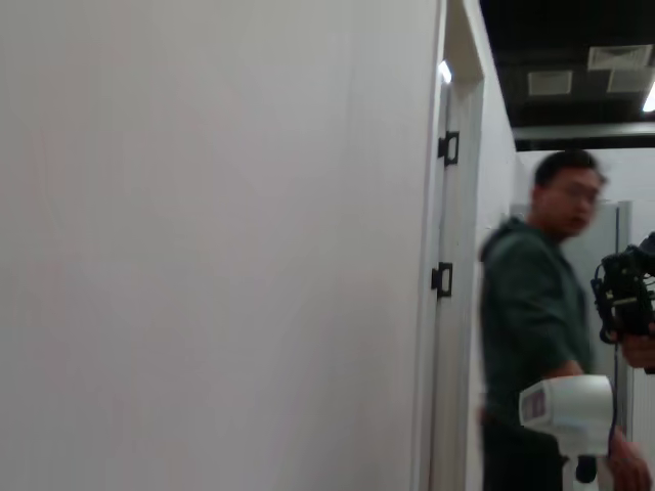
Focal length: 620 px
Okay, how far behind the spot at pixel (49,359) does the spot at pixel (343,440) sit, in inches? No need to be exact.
21
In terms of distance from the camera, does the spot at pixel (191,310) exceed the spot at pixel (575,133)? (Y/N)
N
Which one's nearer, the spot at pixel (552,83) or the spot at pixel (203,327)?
spot at pixel (203,327)
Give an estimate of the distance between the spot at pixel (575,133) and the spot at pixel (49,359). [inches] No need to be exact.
157
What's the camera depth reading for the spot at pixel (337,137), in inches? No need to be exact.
33
